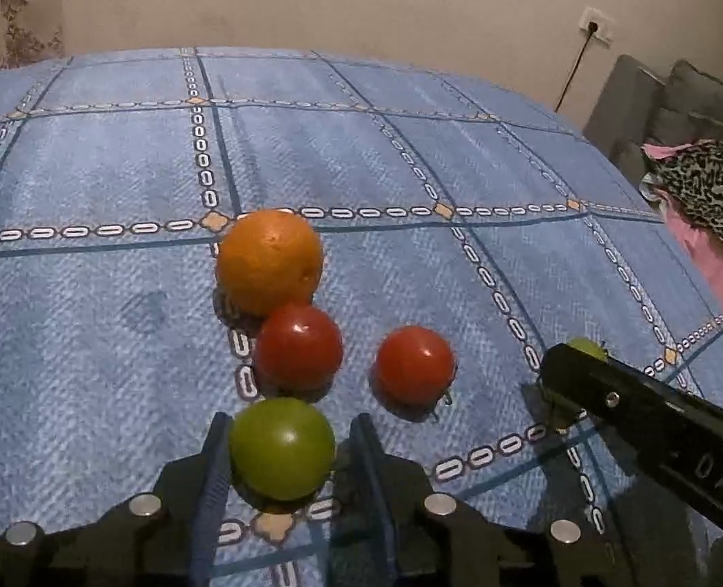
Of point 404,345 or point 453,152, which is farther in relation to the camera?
point 453,152

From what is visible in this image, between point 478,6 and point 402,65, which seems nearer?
point 402,65

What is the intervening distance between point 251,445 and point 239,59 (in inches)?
14.18

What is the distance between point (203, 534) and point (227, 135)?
8.56 inches

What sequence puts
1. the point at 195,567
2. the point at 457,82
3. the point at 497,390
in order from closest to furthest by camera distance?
the point at 195,567 < the point at 497,390 < the point at 457,82

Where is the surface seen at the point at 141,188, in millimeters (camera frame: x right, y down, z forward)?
(-104, -53, 179)

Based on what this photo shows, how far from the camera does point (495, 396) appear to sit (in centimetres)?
16.3

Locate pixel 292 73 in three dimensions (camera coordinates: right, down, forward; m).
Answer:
(-0.053, -0.196, 0.334)

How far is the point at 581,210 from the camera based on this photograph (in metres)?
0.288

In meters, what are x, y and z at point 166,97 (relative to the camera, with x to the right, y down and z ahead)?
(-0.130, -0.141, 0.249)

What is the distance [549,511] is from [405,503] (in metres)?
0.092

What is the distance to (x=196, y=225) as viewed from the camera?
17.6cm

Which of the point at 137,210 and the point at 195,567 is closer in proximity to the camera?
the point at 195,567

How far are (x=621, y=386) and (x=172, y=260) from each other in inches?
6.93

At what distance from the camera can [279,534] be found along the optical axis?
106 mm

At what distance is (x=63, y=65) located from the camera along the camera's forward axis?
273 millimetres

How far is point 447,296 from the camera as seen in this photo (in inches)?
7.56

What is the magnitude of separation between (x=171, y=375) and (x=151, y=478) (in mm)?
36

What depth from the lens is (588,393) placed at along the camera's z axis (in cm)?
13.4

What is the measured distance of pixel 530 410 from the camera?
0.537 feet

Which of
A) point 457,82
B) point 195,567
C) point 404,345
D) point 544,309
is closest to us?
point 195,567

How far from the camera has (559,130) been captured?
16.11 inches

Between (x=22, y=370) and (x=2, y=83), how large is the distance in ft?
1.020
